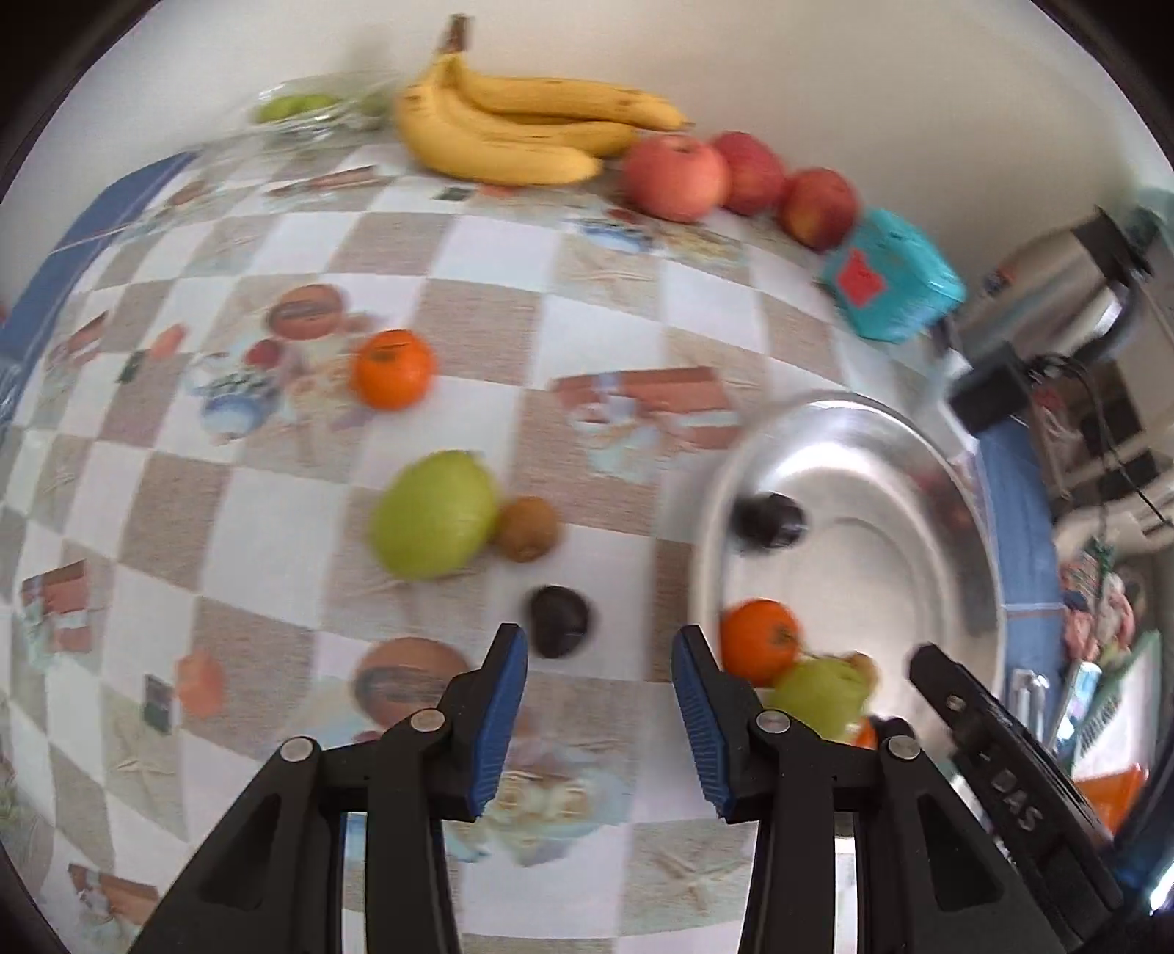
Prompt: Estimate the brown fruit at (527, 525)'s real width, not how big it looks in the image. Use cm.
Response: 2.5cm

Prompt: How far from the camera would you say the green fruit at (434, 518) is in cm?
Response: 14.0cm

Prompt: the depth at the orange at (393, 372) in cm?
Response: 16.0cm

